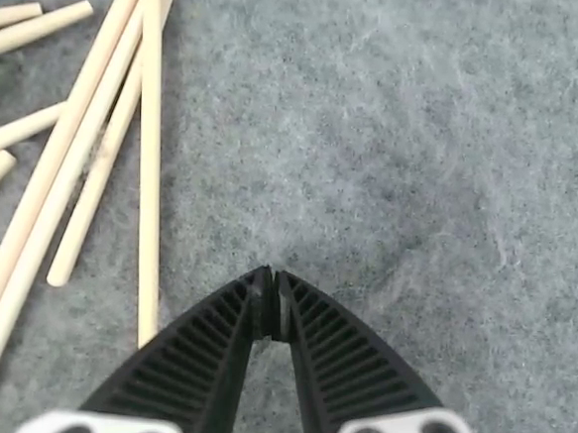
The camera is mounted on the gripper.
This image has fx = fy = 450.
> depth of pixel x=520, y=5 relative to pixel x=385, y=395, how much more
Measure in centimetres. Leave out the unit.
11.6
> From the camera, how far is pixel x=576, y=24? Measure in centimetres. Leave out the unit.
21.0
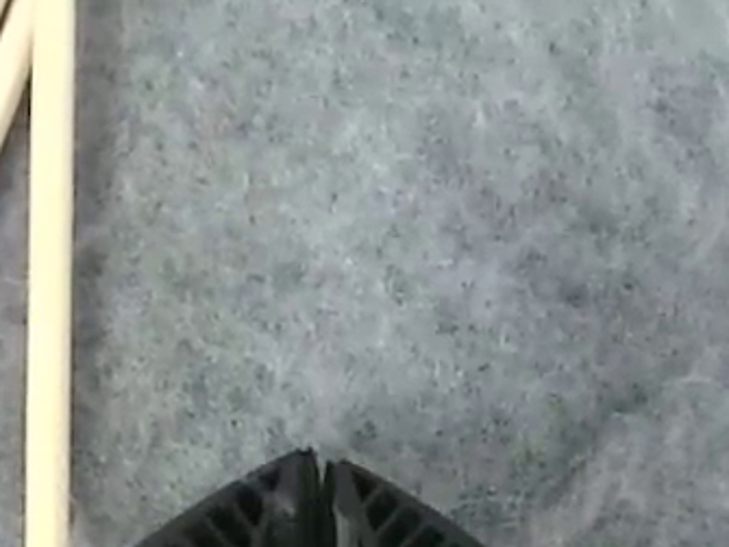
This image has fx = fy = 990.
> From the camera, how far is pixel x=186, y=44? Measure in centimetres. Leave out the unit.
16.1
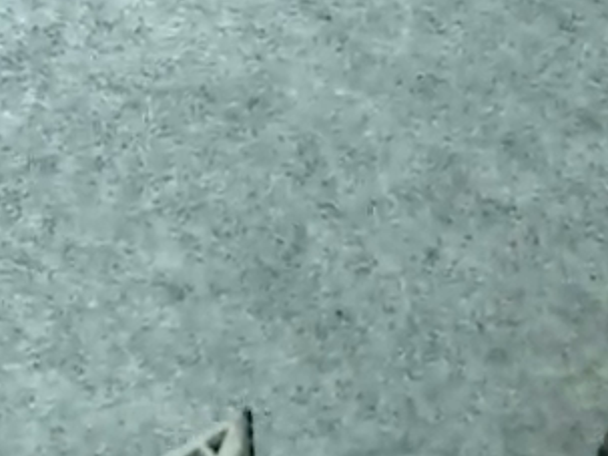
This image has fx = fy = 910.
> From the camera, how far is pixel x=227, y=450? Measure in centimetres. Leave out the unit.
11.3
